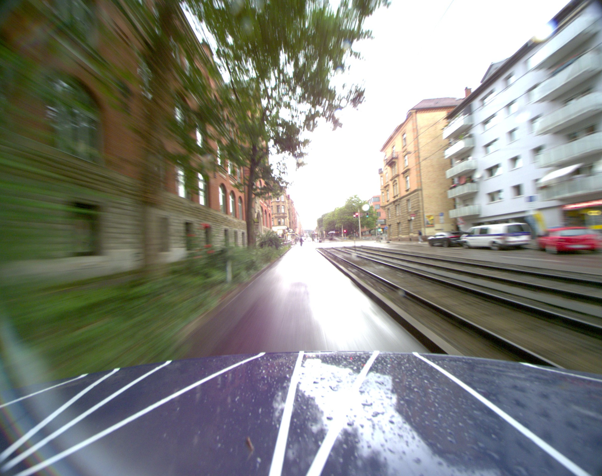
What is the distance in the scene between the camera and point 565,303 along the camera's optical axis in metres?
6.18

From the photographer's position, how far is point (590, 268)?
440 inches

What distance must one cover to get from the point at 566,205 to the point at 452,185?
57.5 feet

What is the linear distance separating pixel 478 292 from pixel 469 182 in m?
25.1

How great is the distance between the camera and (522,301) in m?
6.92

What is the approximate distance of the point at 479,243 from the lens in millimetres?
18174

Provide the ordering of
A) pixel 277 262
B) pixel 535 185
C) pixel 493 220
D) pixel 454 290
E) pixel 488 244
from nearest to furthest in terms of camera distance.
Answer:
pixel 454 290 < pixel 277 262 < pixel 488 244 < pixel 535 185 < pixel 493 220

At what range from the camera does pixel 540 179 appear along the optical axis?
19097 millimetres

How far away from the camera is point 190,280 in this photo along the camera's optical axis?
21.3 feet

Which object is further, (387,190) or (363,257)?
(387,190)

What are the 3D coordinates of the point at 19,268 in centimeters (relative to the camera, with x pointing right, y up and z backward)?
(-205, -22, -162)

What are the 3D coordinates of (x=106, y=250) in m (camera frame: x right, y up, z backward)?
(-7.33, -0.48, -8.37)

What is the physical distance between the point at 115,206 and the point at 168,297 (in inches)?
255

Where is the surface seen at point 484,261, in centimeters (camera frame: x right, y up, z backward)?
(1469, -187, -1768)

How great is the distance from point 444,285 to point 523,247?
38.3 feet

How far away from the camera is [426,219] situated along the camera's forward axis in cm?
3263

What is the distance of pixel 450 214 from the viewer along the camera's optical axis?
32572mm

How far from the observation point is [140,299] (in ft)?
14.8

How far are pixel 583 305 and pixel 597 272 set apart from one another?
9656 mm

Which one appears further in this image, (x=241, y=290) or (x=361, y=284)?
(x=361, y=284)

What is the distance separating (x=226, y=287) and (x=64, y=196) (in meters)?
5.94

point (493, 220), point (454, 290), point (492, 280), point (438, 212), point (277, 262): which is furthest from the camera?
point (438, 212)
